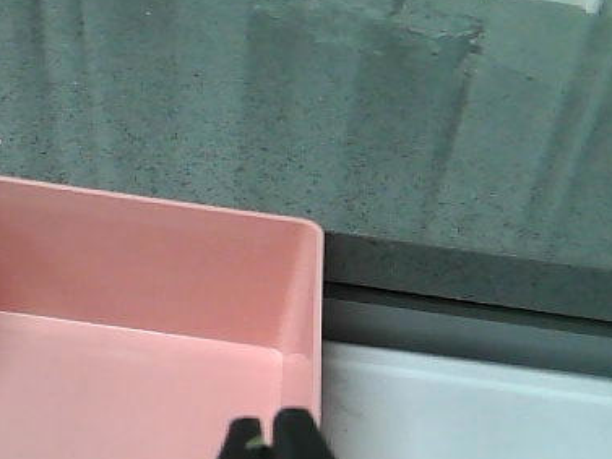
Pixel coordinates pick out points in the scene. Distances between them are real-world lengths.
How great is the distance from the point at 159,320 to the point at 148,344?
1.8 centimetres

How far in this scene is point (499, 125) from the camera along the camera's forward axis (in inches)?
26.99

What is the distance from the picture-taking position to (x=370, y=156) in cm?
59.9

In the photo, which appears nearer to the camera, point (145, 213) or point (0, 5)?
point (145, 213)

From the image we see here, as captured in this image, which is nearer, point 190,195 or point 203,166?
point 190,195

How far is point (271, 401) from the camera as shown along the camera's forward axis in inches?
19.33

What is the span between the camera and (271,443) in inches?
4.13

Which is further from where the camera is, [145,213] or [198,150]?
[198,150]

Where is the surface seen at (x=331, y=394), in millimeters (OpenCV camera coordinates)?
(17, 106, 511)

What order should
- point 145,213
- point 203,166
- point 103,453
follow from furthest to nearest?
point 203,166
point 145,213
point 103,453

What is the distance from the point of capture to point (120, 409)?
0.46 meters

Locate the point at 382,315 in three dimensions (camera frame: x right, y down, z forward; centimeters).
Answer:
(5.2, 5.9, 54.6)

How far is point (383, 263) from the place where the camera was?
51.3 cm

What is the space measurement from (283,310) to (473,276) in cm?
12.3

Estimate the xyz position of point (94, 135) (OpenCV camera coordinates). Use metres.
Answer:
(-0.148, -0.066, 0.558)

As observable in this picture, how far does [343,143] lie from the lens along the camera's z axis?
61.0cm

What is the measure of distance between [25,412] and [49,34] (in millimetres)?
383

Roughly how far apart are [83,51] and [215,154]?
203 mm

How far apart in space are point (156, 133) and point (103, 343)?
159 mm

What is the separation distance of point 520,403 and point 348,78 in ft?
1.09

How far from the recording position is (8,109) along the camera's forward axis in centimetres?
57.1

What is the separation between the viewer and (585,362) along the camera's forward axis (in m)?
0.57

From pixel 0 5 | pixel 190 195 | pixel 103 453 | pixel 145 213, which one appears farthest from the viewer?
pixel 0 5
